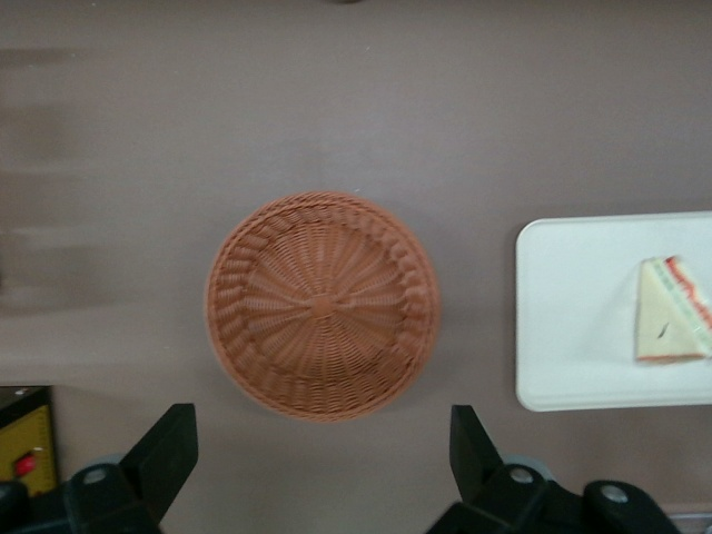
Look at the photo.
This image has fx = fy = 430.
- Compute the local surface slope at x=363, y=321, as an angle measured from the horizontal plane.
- 1 degree
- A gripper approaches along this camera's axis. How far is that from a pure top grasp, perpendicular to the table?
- 5 degrees
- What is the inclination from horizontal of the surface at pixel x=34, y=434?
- 85 degrees
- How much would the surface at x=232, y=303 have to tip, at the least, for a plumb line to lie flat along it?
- 35 degrees
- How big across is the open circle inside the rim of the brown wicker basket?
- 27 cm
